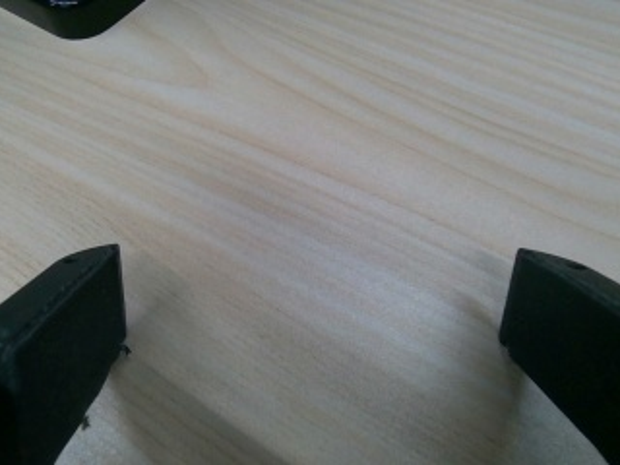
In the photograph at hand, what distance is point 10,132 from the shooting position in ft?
0.400

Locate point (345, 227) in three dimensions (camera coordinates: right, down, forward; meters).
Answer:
(0.009, -0.001, 0.116)

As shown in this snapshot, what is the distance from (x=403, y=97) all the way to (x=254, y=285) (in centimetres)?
7.9

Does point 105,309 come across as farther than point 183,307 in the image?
No

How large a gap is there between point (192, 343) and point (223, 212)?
0.037 meters

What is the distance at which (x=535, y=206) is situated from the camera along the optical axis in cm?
12.5

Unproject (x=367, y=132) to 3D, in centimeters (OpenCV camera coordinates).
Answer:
(1.7, -3.1, 13.2)

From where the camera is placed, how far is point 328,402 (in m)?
0.096

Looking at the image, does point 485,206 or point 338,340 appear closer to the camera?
point 338,340

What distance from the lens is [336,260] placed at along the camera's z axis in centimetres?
11.2

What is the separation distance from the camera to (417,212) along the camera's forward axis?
12.1 cm

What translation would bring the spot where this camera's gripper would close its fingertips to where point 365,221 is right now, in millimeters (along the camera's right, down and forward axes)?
(17, -9, 5)

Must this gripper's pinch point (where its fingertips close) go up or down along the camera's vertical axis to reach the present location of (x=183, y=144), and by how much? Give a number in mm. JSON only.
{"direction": "up", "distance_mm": 33}

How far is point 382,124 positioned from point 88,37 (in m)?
0.107

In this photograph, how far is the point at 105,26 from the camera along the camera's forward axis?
143 millimetres

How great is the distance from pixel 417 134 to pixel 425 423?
0.268 ft

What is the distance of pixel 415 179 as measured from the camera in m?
0.125

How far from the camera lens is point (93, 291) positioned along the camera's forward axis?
0.225 feet

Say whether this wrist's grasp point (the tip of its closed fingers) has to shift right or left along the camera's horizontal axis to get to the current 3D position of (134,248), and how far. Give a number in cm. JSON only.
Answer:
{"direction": "left", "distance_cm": 4.5}

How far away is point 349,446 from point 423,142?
88 mm

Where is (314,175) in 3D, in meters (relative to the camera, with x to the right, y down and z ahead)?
(0.001, -0.017, 0.123)

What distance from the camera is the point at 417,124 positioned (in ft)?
0.442

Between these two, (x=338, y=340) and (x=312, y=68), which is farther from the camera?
(x=312, y=68)

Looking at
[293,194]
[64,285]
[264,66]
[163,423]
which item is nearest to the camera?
[64,285]

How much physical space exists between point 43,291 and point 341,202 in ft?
0.260

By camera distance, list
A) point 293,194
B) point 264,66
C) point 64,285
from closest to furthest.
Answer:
point 64,285
point 293,194
point 264,66

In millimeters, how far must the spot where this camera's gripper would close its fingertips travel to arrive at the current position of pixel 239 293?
20
